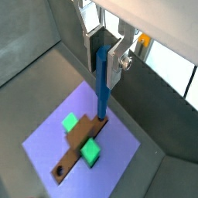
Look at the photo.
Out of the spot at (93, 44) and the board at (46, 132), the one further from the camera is the board at (46, 132).
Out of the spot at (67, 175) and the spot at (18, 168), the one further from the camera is the spot at (18, 168).
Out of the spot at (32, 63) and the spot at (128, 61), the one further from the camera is the spot at (32, 63).
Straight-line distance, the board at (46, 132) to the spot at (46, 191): 12.0 cm.
